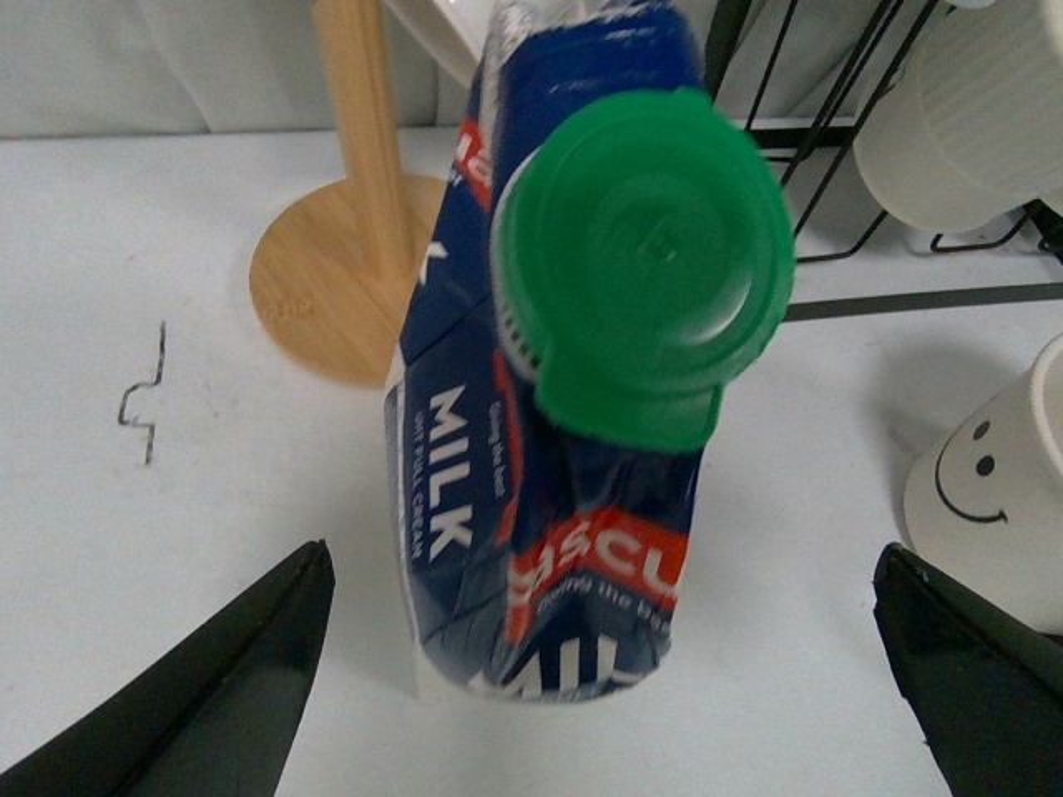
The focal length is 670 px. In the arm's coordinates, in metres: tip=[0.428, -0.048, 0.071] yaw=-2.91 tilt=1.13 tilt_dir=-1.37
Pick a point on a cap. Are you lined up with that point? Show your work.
Cap: pixel (641, 266)
Spot straight below the gripper: (589, 548)
Offset right in the image ≈ -0.003 m
Offset up in the image ≈ 0.005 m
Image right, in the arm's axes = (cos(yaw), sin(yaw)) = (cos(-2.91), sin(-2.91)) = (-0.973, -0.230)
Image up, in the arm's axes = (-sin(yaw), cos(yaw)) = (0.230, -0.973)
Move = offset right * image right + offset up * image up = -0.003 * (-0.973, -0.230) + 0.005 * (0.230, -0.973) = (0.004, -0.004) m
Target = tip + move = (0.428, -0.048) + (0.004, -0.004) = (0.432, -0.052) m
Length of the move = sqrt(0.004^2 + (-0.004)^2) = 0.006 m
Lined up (within 0.02 m)? 0.006 < 0.02, so yes
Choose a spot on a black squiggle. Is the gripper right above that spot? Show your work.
Black squiggle: pixel (160, 361)
Spot straight below the gripper: (589, 548)
Offset right in the image ≈ -0.161 m
Offset up in the image ≈ 0.140 m
Image right, in the arm's axes = (cos(yaw), sin(yaw)) = (cos(-2.91), sin(-2.91)) = (-0.973, -0.230)
Image up, in the arm's axes = (-sin(yaw), cos(yaw)) = (0.230, -0.973)
Move = offset right * image right + offset up * image up = -0.161 * (-0.973, -0.230) + 0.140 * (0.230, -0.973) = (0.189, -0.099) m
Target = tip + move = (0.428, -0.048) + (0.189, -0.099) = (0.617, -0.147) m
Length of the move = sqrt(0.189^2 + (-0.099)^2) = 0.213 m
Lined up (within 0.02 m)? 0.213 >= 0.02, so no
